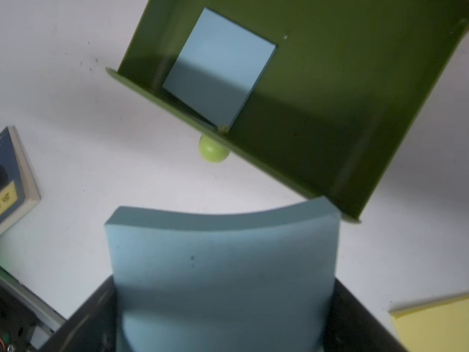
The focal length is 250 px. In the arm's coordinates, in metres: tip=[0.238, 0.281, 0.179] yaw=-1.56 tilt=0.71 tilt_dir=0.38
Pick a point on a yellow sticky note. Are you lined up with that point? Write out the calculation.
Yellow sticky note: at (455, 333)
Spot straight below the gripper: (218, 289)
Offset right in the picture ≈ 0.148 m
Offset up in the picture ≈ -0.066 m
Picture right, in the arm's axes = (cos(yaw), sin(yaw)) = (cos(-1.56), sin(-1.56)) = (0.011, -1.000)
Picture up, in the arm's axes = (-sin(yaw), cos(yaw)) = (1.000, 0.011)
Move = offset right * picture right + offset up * picture up = 0.148 * (0.011, -1.000) + (-0.066) * (1.000, 0.011) = (-0.064, -0.149) m
New position = tip + move = (0.238, 0.281) + (-0.064, -0.149) = (0.174, 0.132) m
Length of the move = sqrt((-0.064)^2 + (-0.149)^2) = 0.162 m
Lined up (within 0.02 m)? 0.162 >= 0.02, so no
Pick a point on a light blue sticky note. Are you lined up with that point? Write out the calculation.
Light blue sticky note: at (223, 58)
Spot straight below the gripper: (218, 289)
Offset right in the picture ≈ -0.023 m
Offset up in the picture ≈ 0.138 m
Picture right, in the arm's axes = (cos(yaw), sin(yaw)) = (cos(-1.56), sin(-1.56)) = (0.011, -1.000)
Picture up, in the arm's axes = (-sin(yaw), cos(yaw)) = (1.000, 0.011)
Move = offset right * picture right + offset up * picture up = -0.023 * (0.011, -1.000) + 0.138 * (1.000, 0.011) = (0.138, 0.025) m
New position = tip + move = (0.238, 0.281) + (0.138, 0.025) = (0.376, 0.306) m
Length of the move = sqrt(0.138^2 + 0.025^2) = 0.140 m
Lined up (within 0.02 m)? 0.140 >= 0.02, so no
